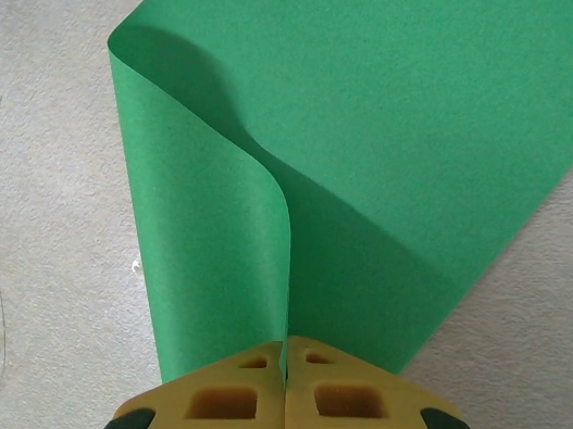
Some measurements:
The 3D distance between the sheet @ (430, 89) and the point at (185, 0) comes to 6 centimeters.
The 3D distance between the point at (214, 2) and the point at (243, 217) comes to 5 centimeters.
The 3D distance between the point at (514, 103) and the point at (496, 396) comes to 6 centimeters.
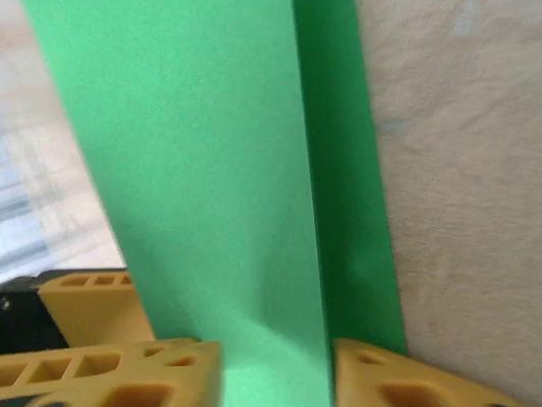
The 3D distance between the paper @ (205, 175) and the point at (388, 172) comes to 4 centimeters.
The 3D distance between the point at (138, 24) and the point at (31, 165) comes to 38 centimeters.
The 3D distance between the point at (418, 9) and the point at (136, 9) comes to 6 centimeters.
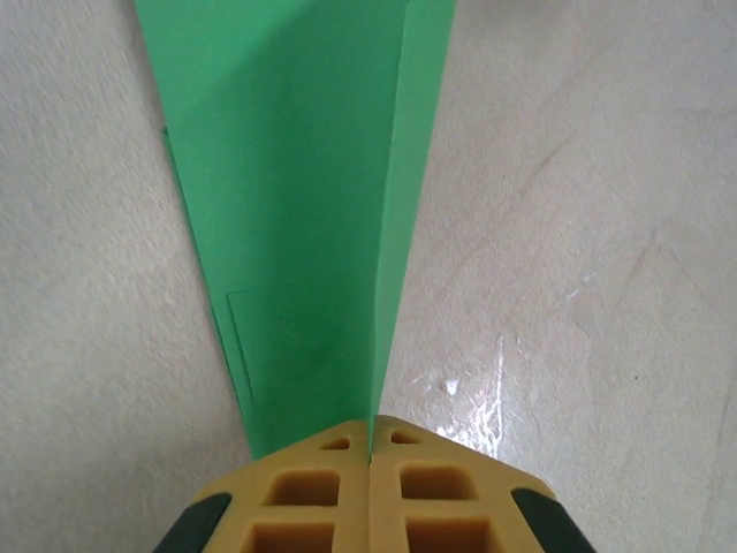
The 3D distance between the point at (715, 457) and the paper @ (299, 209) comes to 14 centimeters.
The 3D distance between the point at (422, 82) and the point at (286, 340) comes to 9 centimeters.
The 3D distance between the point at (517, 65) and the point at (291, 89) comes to 8 centimeters.
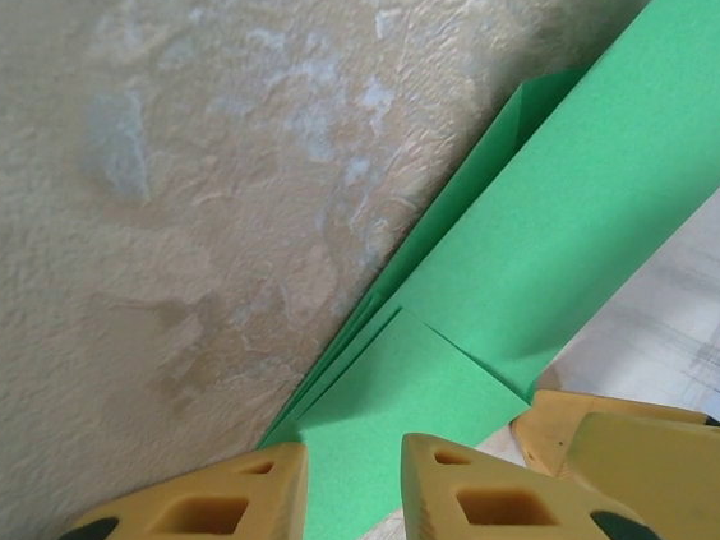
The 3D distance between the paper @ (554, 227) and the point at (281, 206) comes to 7 centimeters.
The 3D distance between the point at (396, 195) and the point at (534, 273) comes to 5 centimeters.
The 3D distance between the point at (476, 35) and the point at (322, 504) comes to 9 centimeters.
